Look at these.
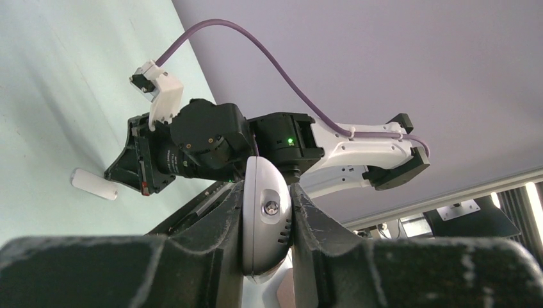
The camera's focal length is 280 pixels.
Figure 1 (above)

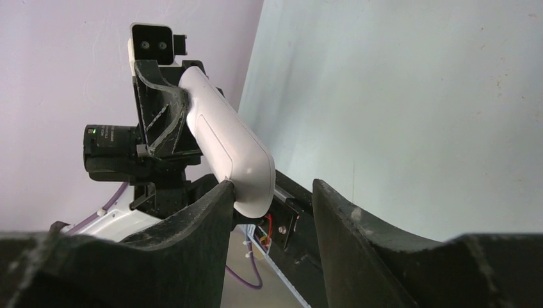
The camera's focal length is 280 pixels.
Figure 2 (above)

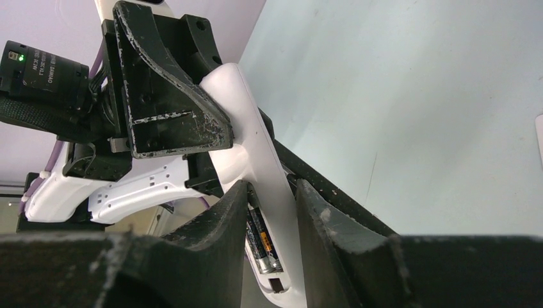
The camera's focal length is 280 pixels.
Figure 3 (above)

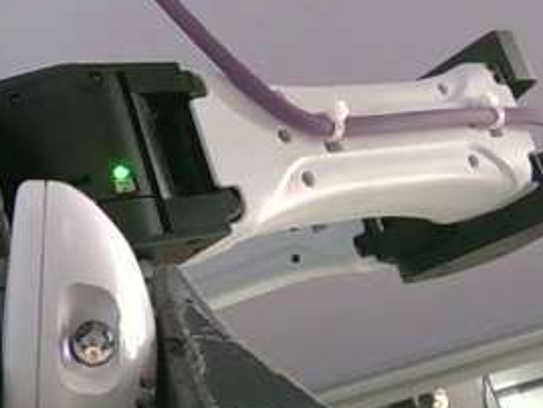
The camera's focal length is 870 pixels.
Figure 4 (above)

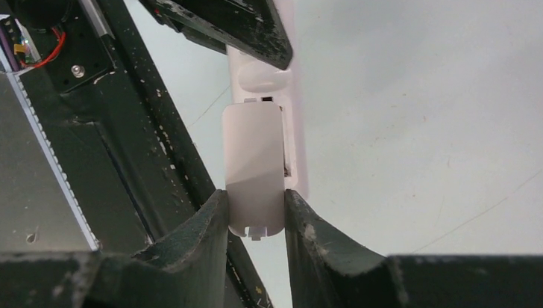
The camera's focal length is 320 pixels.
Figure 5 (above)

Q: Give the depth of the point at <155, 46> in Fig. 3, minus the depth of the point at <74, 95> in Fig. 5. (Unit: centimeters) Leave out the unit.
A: -19.0
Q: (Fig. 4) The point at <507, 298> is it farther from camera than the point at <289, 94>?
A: Yes.
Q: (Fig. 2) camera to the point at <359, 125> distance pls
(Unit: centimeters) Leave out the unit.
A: 36.9
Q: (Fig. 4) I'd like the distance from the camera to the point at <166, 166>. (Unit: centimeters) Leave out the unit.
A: 29.1
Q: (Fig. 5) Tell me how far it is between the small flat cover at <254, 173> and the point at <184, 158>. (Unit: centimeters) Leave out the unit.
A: 23.6
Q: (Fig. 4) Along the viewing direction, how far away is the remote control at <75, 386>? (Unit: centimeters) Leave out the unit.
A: 9.9
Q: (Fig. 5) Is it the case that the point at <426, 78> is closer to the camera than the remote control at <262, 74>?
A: No.
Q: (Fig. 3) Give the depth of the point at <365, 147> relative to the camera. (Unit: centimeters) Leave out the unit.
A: 39.4
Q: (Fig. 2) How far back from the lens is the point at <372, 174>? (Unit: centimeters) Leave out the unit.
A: 34.3
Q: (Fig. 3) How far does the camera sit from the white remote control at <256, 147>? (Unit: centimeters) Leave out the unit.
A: 14.7
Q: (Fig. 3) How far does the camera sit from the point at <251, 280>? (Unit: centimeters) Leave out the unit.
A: 50.2
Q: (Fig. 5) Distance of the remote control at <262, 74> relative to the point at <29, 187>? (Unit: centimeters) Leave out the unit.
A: 33.1
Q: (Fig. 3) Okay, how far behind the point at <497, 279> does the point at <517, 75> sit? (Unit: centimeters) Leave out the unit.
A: 25.4
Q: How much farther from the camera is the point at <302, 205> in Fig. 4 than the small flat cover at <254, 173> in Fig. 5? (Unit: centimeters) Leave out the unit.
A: 17.3
